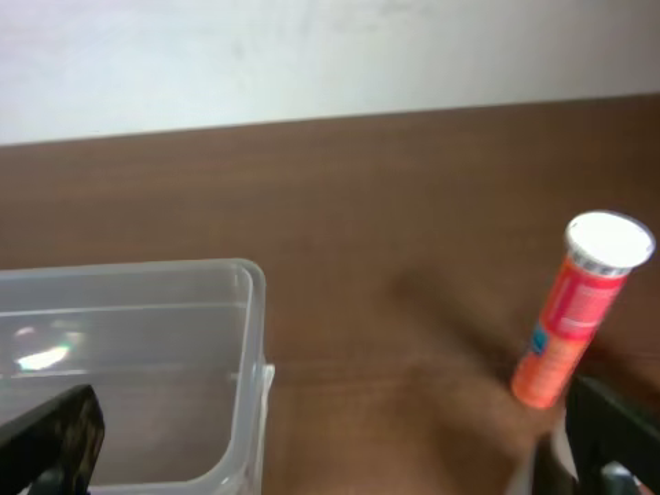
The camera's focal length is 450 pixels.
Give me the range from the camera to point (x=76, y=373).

32.2 centimeters

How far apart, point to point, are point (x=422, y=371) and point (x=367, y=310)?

6.7 centimeters

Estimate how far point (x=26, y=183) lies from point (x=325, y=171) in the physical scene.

36.5 centimeters

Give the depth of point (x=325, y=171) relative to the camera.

51.3 centimeters

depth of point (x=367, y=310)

35.8 centimeters

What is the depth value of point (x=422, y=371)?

31.4 centimeters

